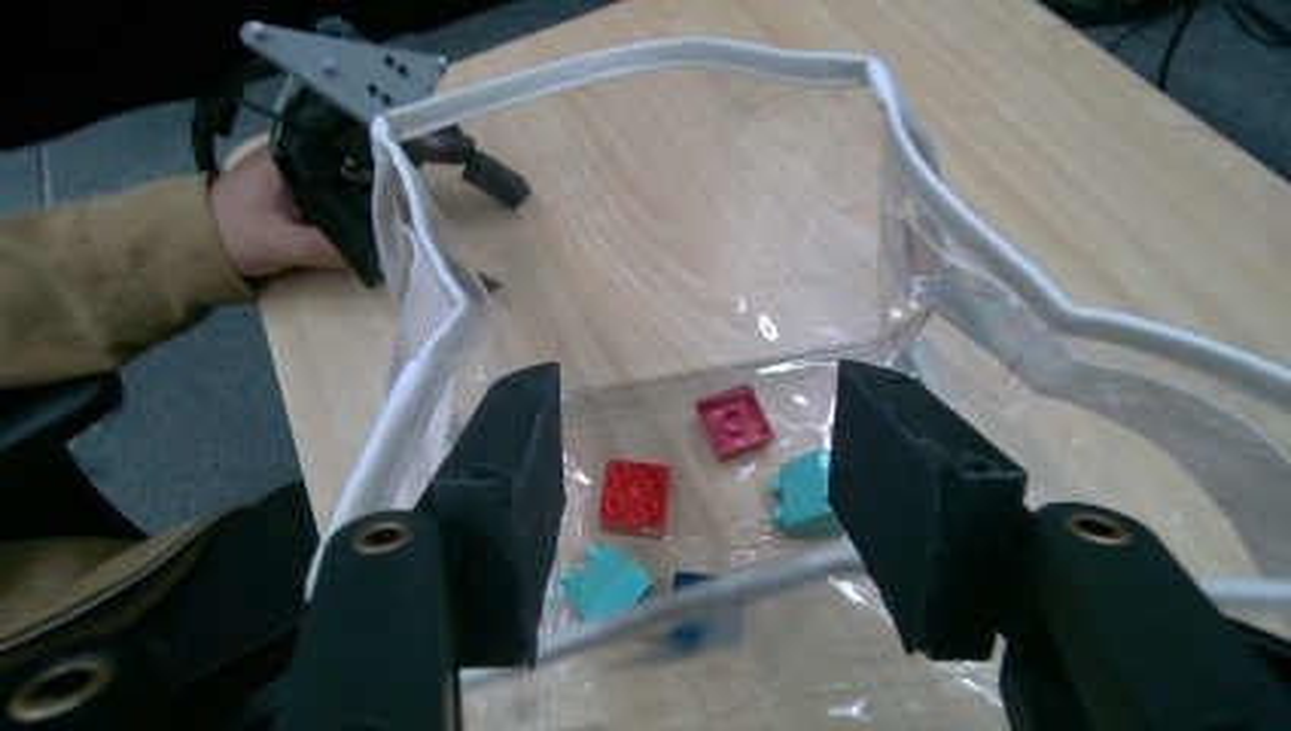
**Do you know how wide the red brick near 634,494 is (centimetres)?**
3.2 centimetres

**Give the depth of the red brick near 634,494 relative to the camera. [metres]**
0.317 metres

